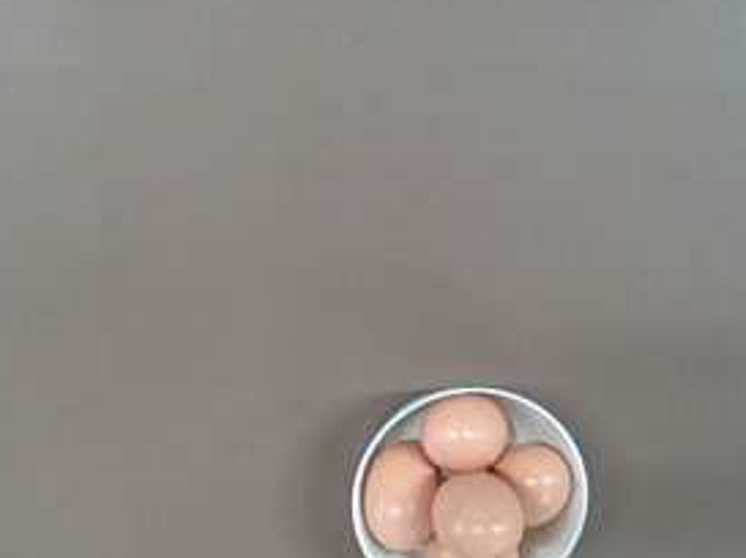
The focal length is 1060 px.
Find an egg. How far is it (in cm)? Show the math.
Location: (534, 471)
Edge pixels: (516, 447), (557, 512)
Size in the image = √((557 − 516)² + (512 − 447)²) = 77 px
True size ≈ 3.7 cm
Depth = focal length × true size ÷ size in the image = 1060 × 3.7 ÷ 77 = 50.9 cm
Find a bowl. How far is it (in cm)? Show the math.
Location: (545, 548)
Edge pixels: (351, 499), (586, 499)
Size in the image = 586 − 351 = 235 px
True size ≈ 11.8 cm
Depth = focal length × true size ÷ size in the image = 1060 × 11.8 ÷ 235 = 53.2 cm
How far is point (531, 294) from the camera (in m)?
0.552
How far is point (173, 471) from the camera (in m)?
0.572
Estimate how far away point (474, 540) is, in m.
0.498
